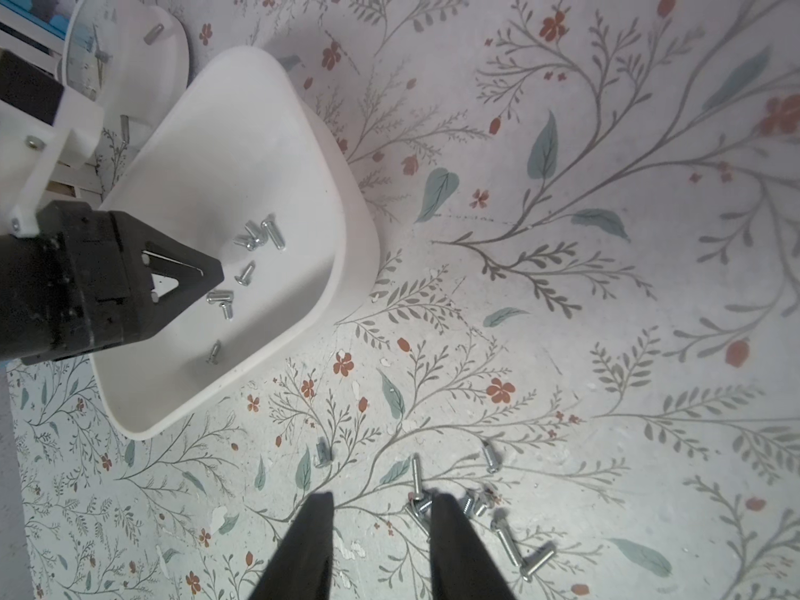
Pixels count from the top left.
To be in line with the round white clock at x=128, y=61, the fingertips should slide 19.9 cm to the left.
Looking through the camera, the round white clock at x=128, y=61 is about 27.9 cm away.
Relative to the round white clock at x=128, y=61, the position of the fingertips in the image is lower.
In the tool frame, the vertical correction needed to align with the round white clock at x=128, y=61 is 12.7 cm up.
